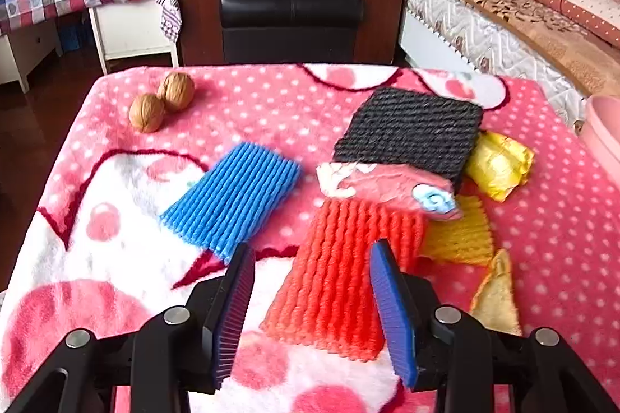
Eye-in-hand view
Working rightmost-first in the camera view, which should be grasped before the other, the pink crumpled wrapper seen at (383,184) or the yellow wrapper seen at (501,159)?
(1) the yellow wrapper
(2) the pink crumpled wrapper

1

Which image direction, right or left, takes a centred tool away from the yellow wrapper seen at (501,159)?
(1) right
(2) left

2

